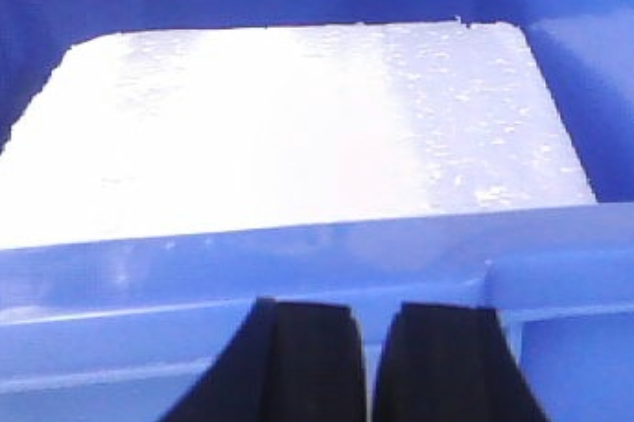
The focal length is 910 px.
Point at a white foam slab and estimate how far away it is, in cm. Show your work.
Pixel: (273, 133)
Opposite edges: (4, 146), (555, 103)
Size in pixels = √((555 - 4)² + (146 - 103)²) = 553 px
Actual size ≈ 25.3 cm
Depth = focal length × actual size / size in pixels = 910 × 25.3 / 553 = 41.6 cm
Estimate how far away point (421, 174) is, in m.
0.368
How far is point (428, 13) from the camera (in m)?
0.621
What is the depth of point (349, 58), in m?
0.473
